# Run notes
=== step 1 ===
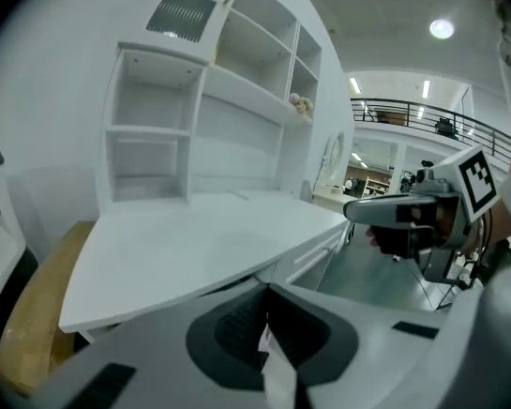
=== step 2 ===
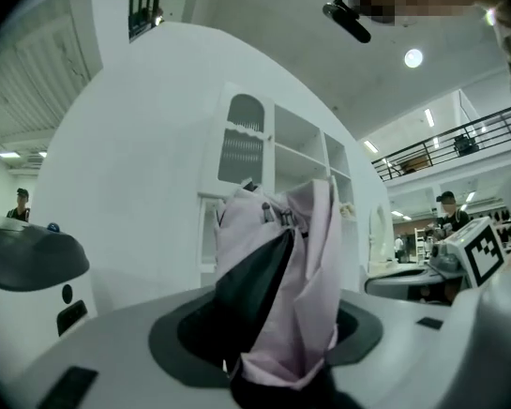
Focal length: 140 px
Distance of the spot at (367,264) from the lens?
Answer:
Depth: 47.2 inches.
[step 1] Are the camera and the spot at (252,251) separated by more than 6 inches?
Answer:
Yes
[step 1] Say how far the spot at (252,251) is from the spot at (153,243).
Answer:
Around 8.3 inches, point to point.
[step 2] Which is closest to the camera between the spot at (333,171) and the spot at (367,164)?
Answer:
The spot at (333,171), it seems.
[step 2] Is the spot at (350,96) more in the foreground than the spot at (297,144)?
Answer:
No
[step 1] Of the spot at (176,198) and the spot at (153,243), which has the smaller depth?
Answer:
The spot at (153,243) is in front.
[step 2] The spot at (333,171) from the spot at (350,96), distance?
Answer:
approx 208.7 inches
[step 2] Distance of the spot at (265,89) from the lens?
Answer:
It's 44.4 inches away.
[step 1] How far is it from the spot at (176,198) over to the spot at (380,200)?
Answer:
25.0 inches
